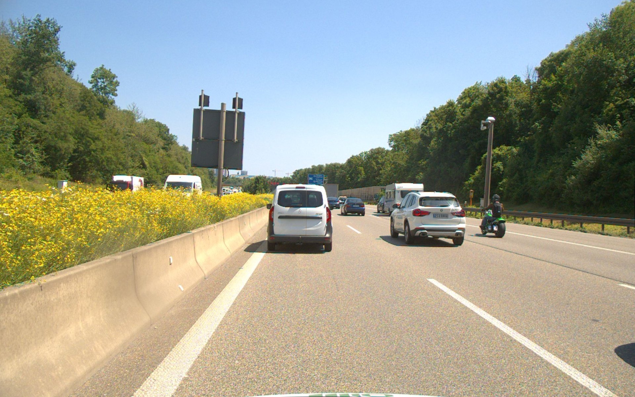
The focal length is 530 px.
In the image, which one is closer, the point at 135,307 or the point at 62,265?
the point at 62,265

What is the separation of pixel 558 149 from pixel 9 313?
57695mm

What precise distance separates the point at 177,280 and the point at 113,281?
2.51 metres

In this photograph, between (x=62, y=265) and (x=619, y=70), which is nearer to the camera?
(x=62, y=265)

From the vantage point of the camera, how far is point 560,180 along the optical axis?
147 ft

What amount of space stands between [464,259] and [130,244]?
29.2ft

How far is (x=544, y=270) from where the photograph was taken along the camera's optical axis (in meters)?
11.5

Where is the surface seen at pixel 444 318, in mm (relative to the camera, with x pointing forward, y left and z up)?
(6802, -1556, -1492)

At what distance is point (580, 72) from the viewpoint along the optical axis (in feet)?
149

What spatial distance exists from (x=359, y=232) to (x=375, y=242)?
5225 mm

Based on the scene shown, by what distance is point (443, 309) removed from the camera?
7.30 metres

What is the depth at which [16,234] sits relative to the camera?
4.37 metres

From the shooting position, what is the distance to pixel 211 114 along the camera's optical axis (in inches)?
747

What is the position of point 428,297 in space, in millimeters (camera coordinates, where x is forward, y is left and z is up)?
(8189, -1620, -1489)

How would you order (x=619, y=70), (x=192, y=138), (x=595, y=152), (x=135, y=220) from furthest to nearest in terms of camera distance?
(x=619, y=70)
(x=595, y=152)
(x=192, y=138)
(x=135, y=220)

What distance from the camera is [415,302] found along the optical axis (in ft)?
25.9

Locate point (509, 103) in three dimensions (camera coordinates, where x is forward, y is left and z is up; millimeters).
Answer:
(74496, -26036, 12242)

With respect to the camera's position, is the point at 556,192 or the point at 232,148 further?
the point at 556,192

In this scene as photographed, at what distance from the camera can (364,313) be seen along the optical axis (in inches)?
277

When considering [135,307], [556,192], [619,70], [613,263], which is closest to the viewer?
[135,307]

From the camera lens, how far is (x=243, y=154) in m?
19.2

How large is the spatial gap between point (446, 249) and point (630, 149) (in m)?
26.9

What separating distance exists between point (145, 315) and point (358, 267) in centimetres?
615
